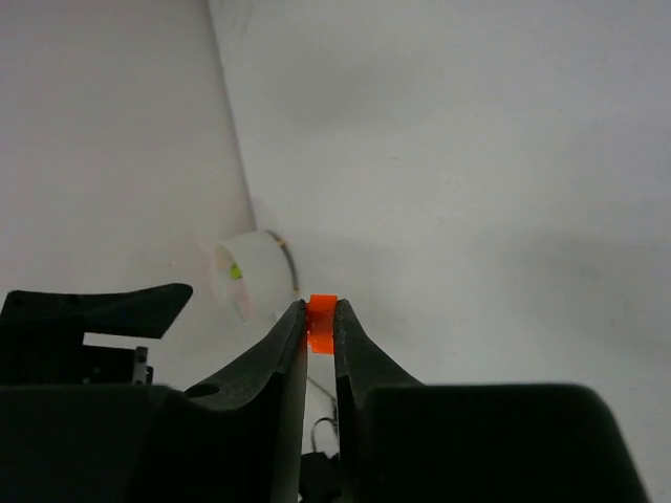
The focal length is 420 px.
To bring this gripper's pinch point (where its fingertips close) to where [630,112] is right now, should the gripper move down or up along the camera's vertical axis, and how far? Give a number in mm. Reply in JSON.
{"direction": "up", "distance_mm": 104}

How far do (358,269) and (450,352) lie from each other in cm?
16.0

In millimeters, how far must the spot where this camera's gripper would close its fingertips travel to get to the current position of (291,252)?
540

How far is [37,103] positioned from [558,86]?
2.096 ft

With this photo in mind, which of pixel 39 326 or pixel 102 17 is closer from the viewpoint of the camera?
pixel 39 326

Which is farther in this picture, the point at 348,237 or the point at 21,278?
the point at 21,278

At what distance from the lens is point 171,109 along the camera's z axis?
0.666 meters

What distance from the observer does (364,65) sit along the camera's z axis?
0.413 m

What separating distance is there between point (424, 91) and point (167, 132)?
0.470 m

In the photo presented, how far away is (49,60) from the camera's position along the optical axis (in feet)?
1.844

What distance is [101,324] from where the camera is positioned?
0.269m

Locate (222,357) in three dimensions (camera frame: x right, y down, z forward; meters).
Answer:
(-0.224, 0.202, 0.805)

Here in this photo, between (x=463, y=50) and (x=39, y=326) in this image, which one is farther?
(x=463, y=50)

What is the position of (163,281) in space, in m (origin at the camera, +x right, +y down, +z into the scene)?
(-0.301, 0.047, 0.712)

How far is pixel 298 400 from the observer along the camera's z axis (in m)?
0.082

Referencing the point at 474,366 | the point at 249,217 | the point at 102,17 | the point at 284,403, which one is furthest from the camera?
the point at 249,217

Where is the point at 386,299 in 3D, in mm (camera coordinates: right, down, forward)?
(60, 55, 510)

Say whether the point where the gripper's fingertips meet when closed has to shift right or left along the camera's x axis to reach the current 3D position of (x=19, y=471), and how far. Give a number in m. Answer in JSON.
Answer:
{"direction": "left", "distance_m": 0.018}

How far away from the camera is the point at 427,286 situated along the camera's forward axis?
1.446 ft

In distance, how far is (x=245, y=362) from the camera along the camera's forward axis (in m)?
0.090

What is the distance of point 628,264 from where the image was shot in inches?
10.68

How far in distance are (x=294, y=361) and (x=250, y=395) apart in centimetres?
2.3

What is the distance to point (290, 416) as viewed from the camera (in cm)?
7.4

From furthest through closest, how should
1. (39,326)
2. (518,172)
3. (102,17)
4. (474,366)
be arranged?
1. (102,17)
2. (474,366)
3. (518,172)
4. (39,326)

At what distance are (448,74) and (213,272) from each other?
1.639ft

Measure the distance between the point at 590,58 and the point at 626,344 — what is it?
194mm

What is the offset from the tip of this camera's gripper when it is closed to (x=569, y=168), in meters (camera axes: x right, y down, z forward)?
(0.165, -0.079, 0.133)
